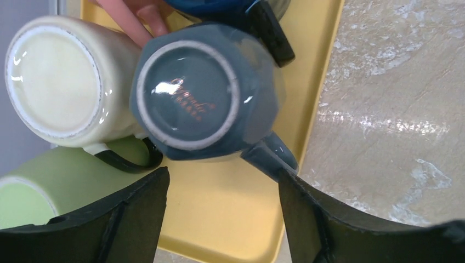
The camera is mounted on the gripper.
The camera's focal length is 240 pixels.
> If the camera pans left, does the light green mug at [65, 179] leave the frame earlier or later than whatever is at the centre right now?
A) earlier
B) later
B
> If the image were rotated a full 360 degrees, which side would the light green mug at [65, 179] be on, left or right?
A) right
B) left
B
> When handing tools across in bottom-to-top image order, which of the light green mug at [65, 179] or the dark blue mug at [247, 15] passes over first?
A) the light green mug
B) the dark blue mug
A
